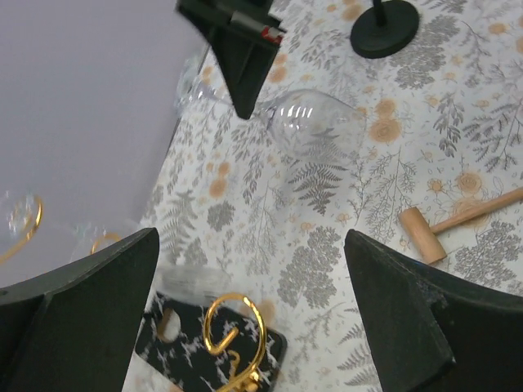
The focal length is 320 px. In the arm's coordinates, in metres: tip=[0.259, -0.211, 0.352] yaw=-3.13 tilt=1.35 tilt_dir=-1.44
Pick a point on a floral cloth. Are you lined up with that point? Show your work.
Floral cloth: at (243, 210)
Spot straight below the gripper: (379, 309)
Gap right in the image ≈ -0.204 m
Gap up in the image ≈ 0.179 m
Image right, in the arm's axes = (cos(yaw), sin(yaw)) = (cos(-3.13), sin(-3.13)) = (-1.000, -0.012)
Image up, in the arm's axes = (-sin(yaw), cos(yaw)) = (0.012, -1.000)
Move = gap right × image right + gap up × image up = -0.204 × (-1.000, -0.012) + 0.179 × (0.012, -1.000) = (0.206, -0.177) m
New position = tip + move = (0.259, -0.211) + (0.206, -0.177) = (0.465, -0.388) m
Distance to move = √(0.206² + (-0.177)²) = 0.272 m
Lined up (within 0.02 m)? 0.272 ≥ 0.02, so no
